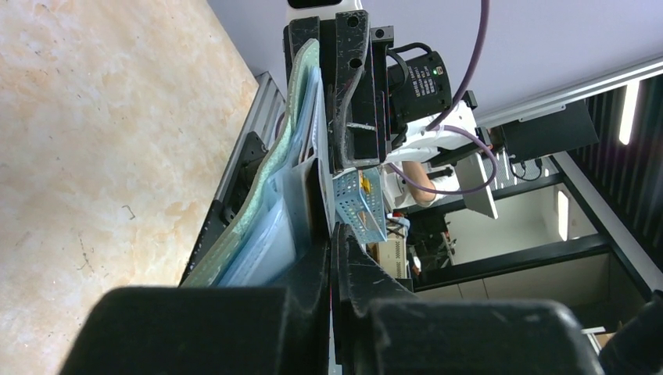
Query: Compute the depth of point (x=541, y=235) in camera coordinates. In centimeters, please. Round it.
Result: 429 cm
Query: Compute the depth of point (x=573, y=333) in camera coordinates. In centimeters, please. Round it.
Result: 3 cm
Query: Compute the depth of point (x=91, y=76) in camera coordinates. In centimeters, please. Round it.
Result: 32 cm
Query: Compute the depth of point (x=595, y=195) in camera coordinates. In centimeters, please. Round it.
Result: 411 cm
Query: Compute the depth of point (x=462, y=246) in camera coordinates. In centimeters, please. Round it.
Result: 507 cm
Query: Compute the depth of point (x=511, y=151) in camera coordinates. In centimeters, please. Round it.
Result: 90 cm
